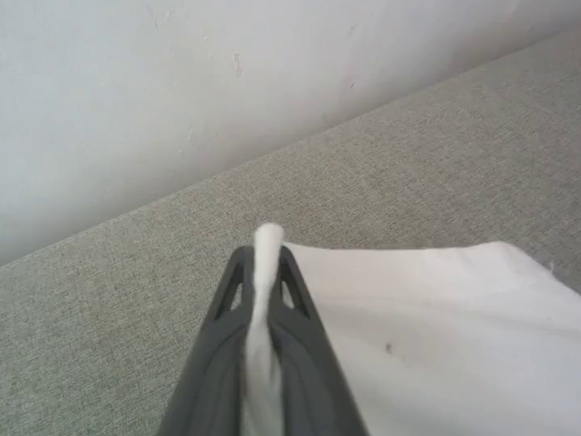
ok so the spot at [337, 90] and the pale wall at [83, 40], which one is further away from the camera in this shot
Looks like the spot at [337, 90].
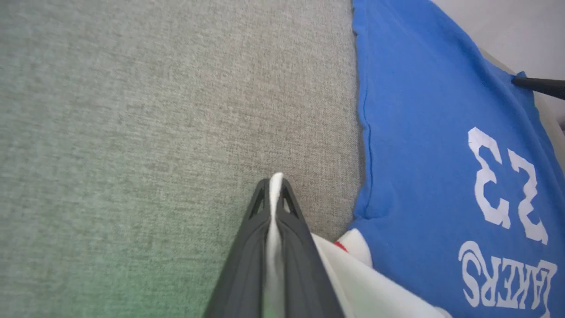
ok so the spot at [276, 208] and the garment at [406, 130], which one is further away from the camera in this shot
Looks like the garment at [406, 130].
